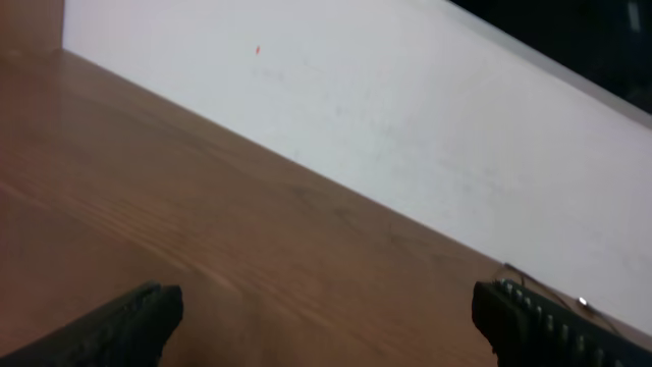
need distance pixel (347, 283) to pixel (463, 343)
Report lengths in cm. Answer in a sentence. The straight-line distance between pixel (347, 283) and pixel (463, 343) is 18.4 centimeters.
Quick one: depth of pixel (462, 103) (cm)? Answer in a sentence. Pixel (462, 103) is at a depth of 58.5 centimeters.
From the viewpoint of this shot, is pixel (347, 283) under 20 centimeters away? No
